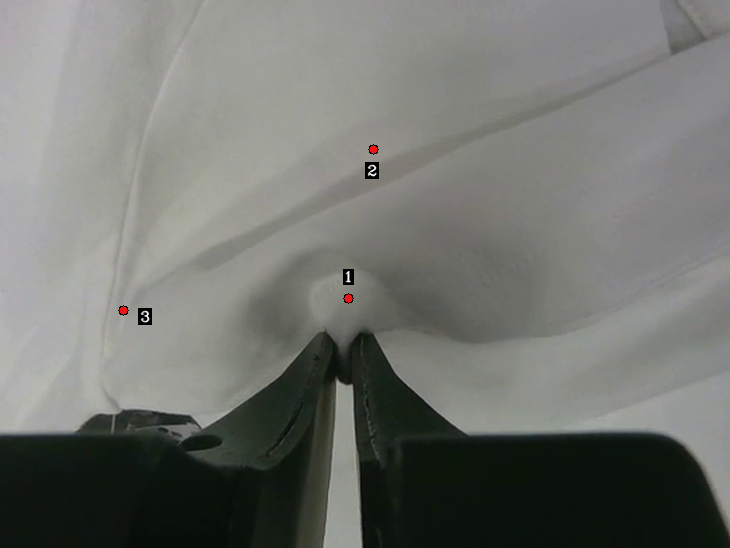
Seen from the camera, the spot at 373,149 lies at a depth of 13.4 centimeters.
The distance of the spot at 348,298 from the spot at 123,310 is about 7.5 centimeters.
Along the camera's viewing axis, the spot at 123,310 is 17.1 centimeters out.
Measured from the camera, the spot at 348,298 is 15.6 centimeters away.
